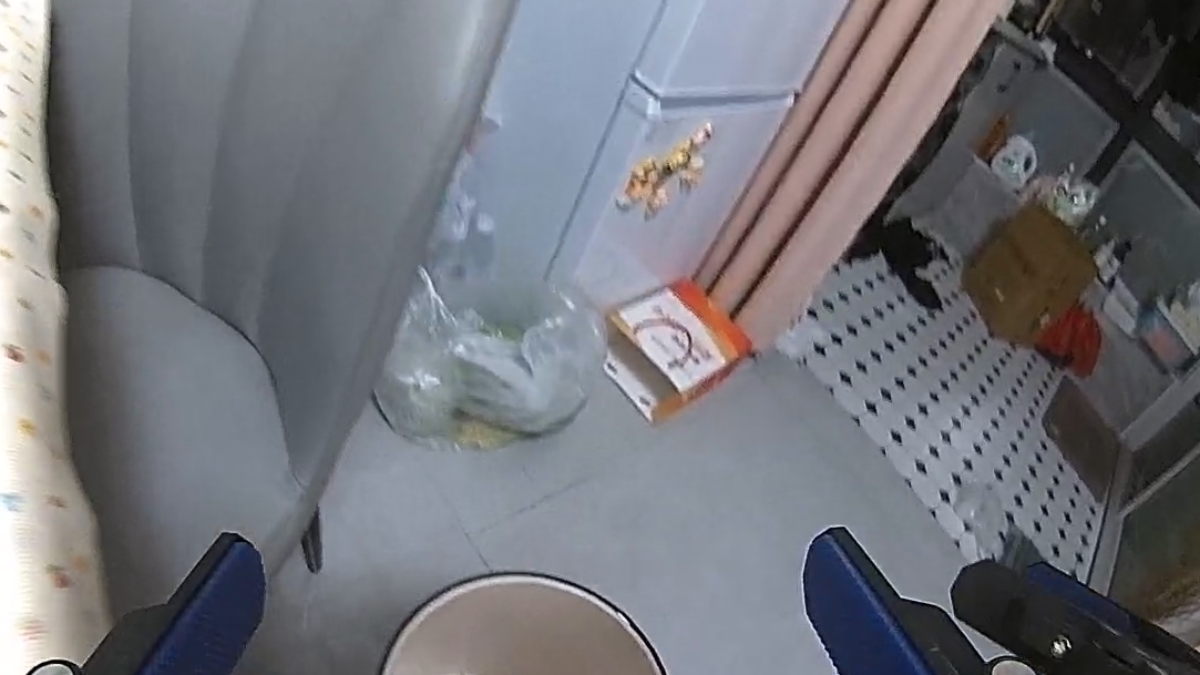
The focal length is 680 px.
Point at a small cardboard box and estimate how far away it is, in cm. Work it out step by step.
Position in the image: (675, 345)
Endpoints: (629, 302), (708, 390)
Apparent size = sqrt((708 - 629)^2 + (390 - 302)^2) = 118 px
Actual size ≈ 22.7 cm
Distance = focal length * actual size / apparent size = 680 * 22.7 / 118 = 130.8 cm
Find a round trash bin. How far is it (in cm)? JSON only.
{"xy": [552, 641], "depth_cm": 59.9}
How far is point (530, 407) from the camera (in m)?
1.014
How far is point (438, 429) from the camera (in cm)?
107.8
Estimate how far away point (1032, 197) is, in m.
2.094
